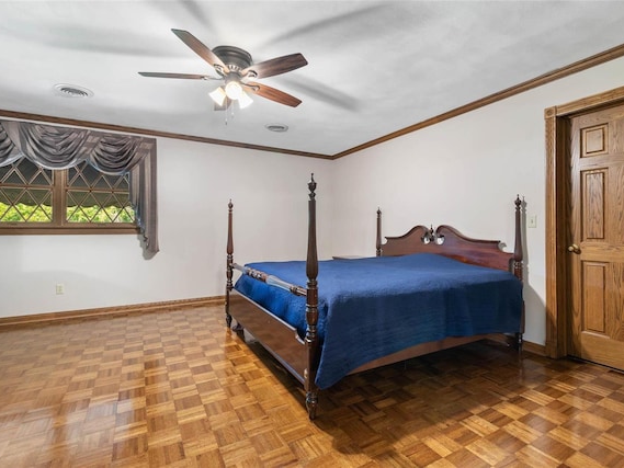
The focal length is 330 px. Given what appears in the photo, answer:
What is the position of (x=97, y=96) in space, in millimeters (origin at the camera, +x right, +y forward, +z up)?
(-2016, 3146, 1290)

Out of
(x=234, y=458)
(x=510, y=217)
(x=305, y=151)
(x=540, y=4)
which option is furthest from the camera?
(x=305, y=151)

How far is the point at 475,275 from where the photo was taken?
250 centimetres

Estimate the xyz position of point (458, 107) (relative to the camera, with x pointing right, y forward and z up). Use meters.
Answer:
(1.50, 3.27, 1.29)

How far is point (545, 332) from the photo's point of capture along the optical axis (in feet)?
8.54

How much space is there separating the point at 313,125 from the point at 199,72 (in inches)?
61.1

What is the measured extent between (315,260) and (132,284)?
3.23 m

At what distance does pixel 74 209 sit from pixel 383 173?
3.81 meters

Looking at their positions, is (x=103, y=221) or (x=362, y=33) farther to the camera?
(x=103, y=221)

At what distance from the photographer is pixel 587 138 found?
245 centimetres

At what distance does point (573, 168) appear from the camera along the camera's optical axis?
2527mm

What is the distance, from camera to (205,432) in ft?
5.54

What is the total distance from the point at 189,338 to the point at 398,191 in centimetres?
292

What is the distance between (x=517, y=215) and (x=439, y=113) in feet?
4.60

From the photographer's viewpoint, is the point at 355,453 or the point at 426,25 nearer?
the point at 355,453

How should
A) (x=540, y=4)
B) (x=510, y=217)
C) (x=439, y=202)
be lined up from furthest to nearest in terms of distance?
(x=439, y=202) → (x=510, y=217) → (x=540, y=4)

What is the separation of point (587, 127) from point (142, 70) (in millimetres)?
3497

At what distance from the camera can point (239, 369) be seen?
7.94ft

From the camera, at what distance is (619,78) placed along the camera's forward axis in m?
2.21

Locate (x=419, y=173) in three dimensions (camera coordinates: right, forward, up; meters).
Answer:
(1.28, 3.81, 0.71)

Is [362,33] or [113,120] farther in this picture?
[113,120]

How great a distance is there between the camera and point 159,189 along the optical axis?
425 centimetres

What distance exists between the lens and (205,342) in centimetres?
300
